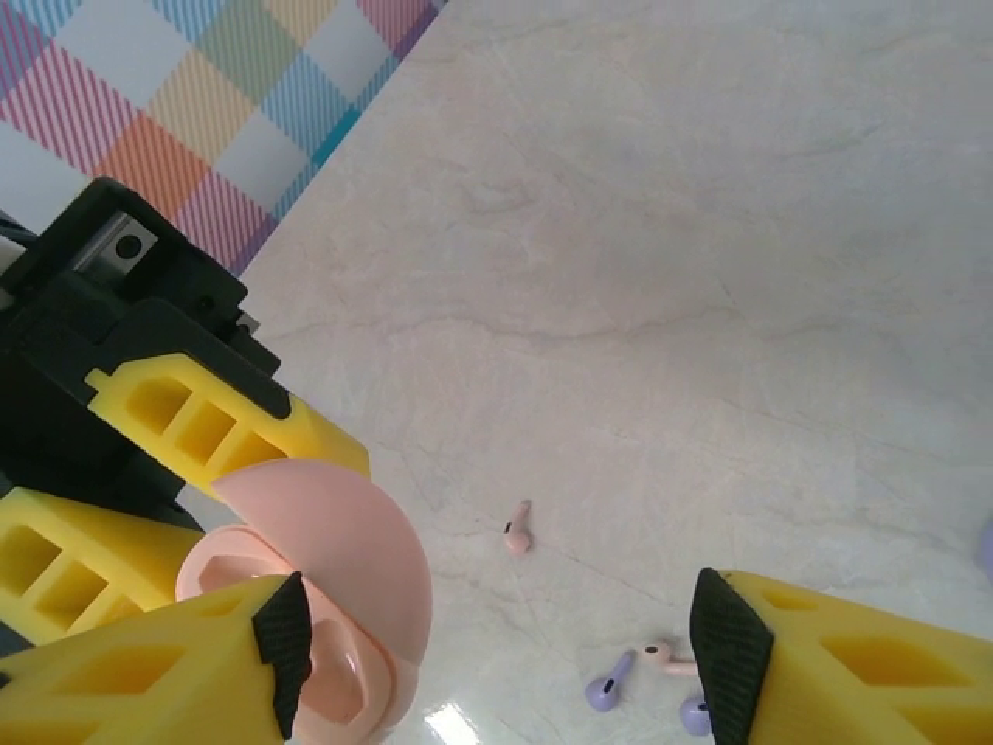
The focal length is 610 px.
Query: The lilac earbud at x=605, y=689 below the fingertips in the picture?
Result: yes
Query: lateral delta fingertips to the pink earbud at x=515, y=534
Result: right 1.4 centimetres
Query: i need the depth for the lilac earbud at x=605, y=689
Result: 31.4 centimetres
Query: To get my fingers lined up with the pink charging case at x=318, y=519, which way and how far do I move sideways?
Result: left 3.1 centimetres
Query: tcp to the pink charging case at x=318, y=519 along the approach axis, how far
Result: 1.4 centimetres
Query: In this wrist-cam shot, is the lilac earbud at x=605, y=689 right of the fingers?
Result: yes
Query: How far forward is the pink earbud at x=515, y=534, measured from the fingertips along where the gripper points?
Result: 22.9 centimetres
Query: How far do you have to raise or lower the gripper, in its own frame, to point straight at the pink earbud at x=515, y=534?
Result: down 18.4 centimetres
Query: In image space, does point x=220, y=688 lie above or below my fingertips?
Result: below
